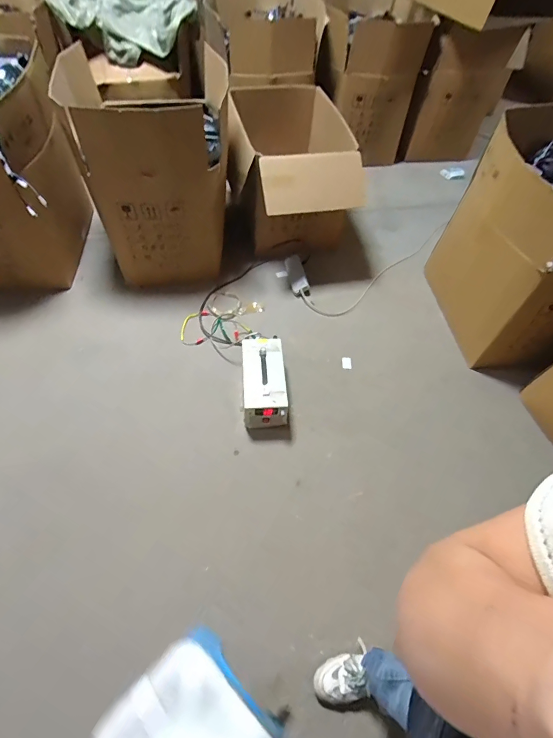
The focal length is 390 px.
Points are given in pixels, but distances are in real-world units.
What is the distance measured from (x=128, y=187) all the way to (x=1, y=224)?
0.47 m

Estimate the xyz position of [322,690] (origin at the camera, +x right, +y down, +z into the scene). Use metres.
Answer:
(0.116, 0.801, 0.964)

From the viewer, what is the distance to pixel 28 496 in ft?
5.72

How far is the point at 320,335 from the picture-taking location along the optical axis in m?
1.71

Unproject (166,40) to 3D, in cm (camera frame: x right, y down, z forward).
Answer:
(-47.0, -140.8, 165.7)

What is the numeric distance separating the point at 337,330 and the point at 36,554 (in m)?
1.64

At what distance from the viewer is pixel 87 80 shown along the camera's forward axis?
4.656ft

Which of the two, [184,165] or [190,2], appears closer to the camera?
[184,165]

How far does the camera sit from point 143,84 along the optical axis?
67.93 inches

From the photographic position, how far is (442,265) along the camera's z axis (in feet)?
4.75

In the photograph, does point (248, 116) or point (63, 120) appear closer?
point (63, 120)

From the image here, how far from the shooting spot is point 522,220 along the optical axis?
45.68 inches

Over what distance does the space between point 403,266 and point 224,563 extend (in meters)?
1.41

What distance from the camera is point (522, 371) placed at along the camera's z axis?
1.51m

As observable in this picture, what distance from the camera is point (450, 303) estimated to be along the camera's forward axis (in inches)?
60.55

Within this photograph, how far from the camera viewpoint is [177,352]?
158.1cm

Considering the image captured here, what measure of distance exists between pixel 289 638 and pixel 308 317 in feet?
3.86

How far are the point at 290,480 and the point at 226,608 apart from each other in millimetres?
425

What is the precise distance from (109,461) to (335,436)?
3.137ft

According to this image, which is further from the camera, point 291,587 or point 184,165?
point 184,165

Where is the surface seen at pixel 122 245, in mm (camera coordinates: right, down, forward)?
(-611, -489, 1536)
